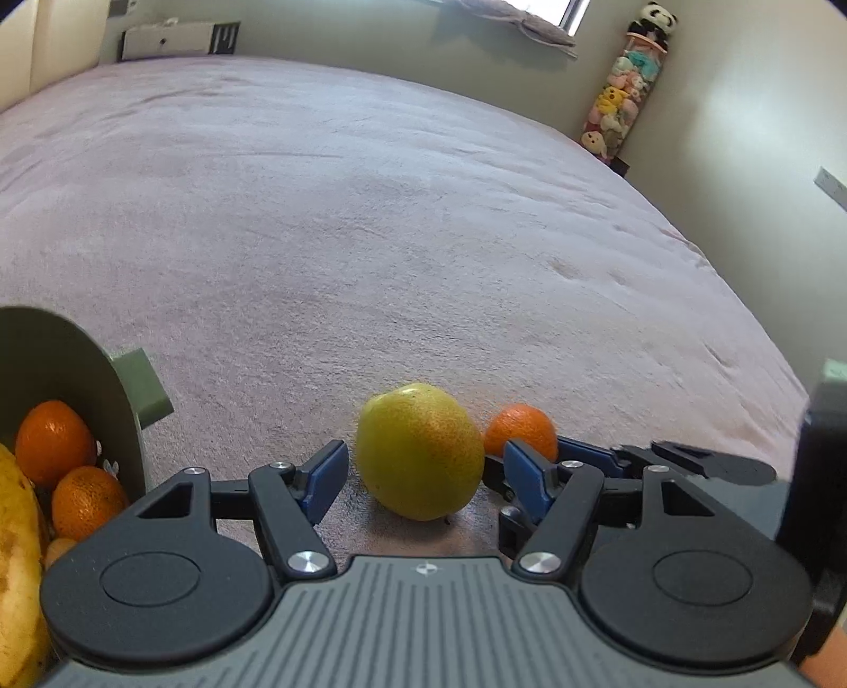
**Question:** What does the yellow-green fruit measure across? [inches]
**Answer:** 2.4

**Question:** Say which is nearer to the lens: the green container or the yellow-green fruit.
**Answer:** green container

